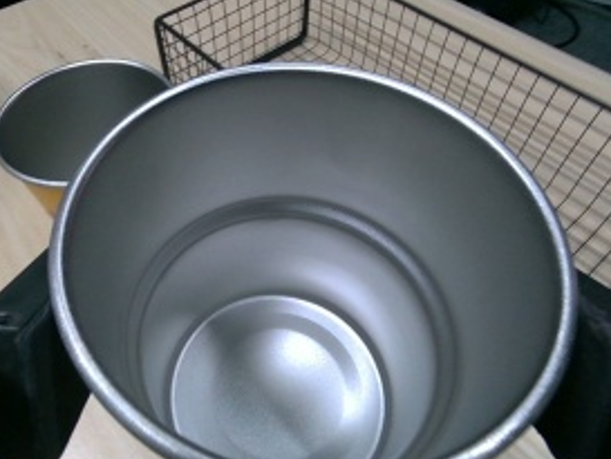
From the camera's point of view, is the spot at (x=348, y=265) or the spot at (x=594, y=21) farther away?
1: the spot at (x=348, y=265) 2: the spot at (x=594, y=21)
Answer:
2
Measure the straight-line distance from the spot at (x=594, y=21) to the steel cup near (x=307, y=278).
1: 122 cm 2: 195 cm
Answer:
2
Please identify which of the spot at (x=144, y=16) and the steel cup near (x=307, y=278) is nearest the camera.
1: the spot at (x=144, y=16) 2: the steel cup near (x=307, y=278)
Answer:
2
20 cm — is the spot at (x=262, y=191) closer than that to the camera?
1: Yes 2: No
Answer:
1
